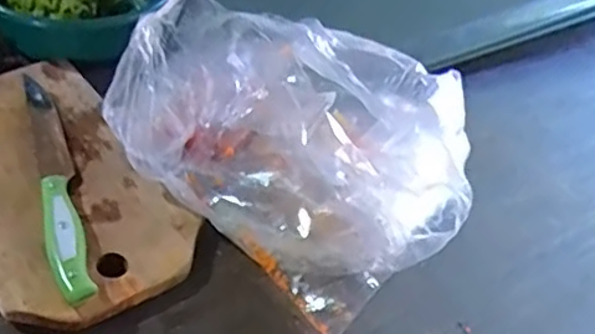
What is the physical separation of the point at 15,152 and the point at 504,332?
1.236 feet

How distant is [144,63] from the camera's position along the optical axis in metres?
0.493

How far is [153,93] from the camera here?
50.6 centimetres

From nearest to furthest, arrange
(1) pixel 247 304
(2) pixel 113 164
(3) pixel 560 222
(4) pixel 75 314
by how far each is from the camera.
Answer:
1. (4) pixel 75 314
2. (1) pixel 247 304
3. (2) pixel 113 164
4. (3) pixel 560 222

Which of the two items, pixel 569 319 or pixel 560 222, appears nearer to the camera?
pixel 569 319

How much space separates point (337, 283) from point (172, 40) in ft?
0.756

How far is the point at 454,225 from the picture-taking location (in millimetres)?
476

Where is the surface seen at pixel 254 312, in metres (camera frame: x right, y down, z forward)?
(-0.030, 0.097, 0.469)

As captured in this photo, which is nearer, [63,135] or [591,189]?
[63,135]

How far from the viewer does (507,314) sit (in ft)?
1.659

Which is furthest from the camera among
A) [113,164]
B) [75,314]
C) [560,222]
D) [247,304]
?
[560,222]

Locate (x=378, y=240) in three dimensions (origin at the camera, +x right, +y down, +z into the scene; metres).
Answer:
(0.050, 0.047, 0.467)

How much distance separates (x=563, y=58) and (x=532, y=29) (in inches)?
2.27

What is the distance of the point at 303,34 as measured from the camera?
509 mm

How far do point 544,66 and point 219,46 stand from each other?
0.364 metres

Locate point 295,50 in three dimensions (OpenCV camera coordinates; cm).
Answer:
(-0.4, -8.5, 52.1)

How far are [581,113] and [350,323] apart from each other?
35.9 cm

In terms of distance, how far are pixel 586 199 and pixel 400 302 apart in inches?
8.15

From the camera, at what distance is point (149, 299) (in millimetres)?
453

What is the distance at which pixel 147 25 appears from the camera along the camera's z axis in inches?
19.56

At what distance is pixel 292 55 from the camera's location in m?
0.522

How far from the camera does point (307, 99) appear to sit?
21.64 inches

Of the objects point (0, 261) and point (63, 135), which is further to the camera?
point (63, 135)
